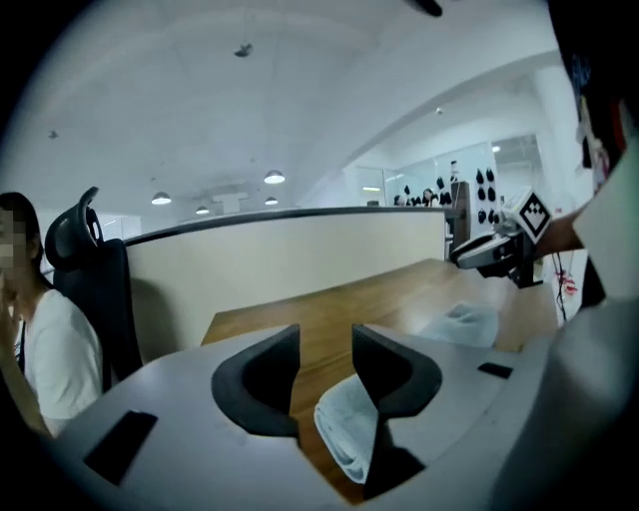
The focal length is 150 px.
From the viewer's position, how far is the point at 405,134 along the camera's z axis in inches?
103.83

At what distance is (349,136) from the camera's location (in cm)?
229.9

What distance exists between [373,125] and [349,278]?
2454mm

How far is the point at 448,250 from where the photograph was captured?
100.9 cm

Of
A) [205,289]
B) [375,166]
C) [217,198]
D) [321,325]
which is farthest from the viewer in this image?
[217,198]

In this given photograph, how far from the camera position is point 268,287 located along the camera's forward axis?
454 mm

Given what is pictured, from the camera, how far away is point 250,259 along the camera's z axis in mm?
423

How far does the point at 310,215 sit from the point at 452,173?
344.6cm

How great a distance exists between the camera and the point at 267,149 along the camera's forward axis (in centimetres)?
313.1

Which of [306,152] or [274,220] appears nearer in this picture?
[274,220]

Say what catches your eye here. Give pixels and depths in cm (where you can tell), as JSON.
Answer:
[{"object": "cream partition", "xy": [291, 264], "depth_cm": 47.2}, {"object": "black office chair", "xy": [86, 268]}]

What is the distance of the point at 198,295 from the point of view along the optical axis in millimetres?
374

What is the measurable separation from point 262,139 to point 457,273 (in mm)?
4025

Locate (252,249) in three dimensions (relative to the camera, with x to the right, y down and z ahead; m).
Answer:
(-0.209, -0.014, 0.421)

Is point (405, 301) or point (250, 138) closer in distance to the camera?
point (405, 301)

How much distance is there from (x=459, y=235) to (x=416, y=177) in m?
2.866

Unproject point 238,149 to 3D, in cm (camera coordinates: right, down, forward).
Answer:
(-198.7, -247.3, 284.5)

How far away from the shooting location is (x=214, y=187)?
12.882 ft
